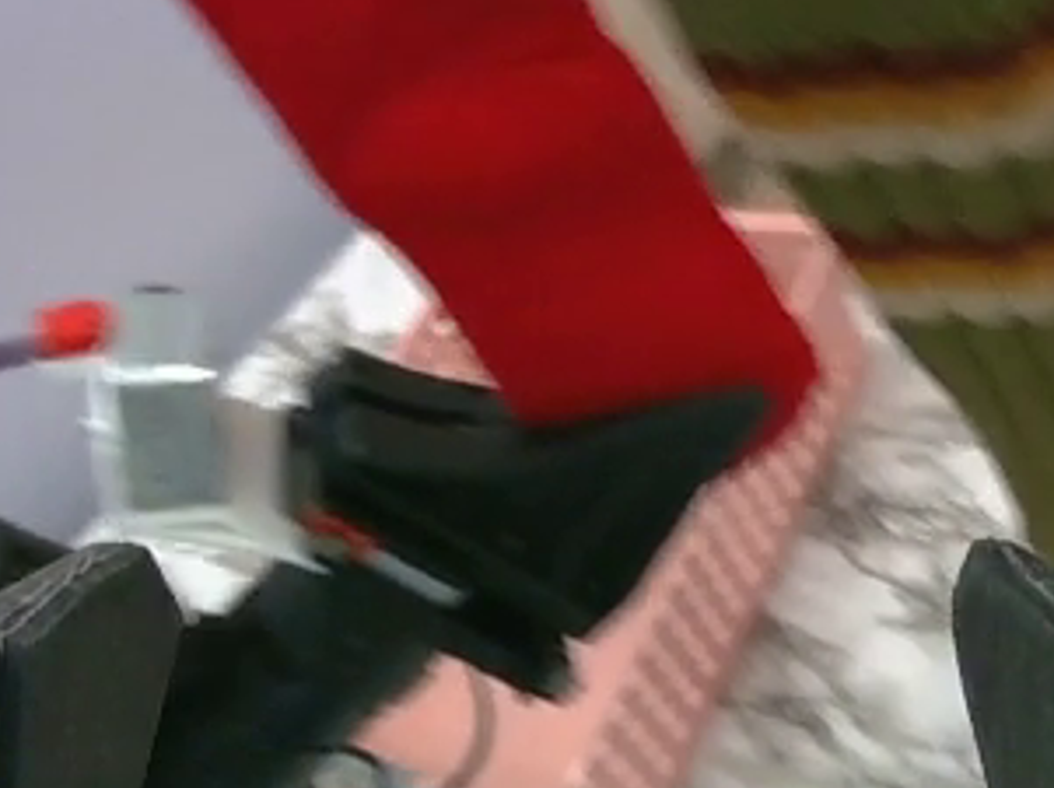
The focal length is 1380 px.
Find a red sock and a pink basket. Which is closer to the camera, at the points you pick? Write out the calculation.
Red sock: pixel (442, 71), depth ≈ 29.8 cm
Pink basket: pixel (583, 772), depth ≈ 49.5 cm
Compare the depths: 29.8 < 49.5
Answer: red sock
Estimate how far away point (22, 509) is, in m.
0.861
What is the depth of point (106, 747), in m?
0.130
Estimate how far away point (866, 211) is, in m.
0.222
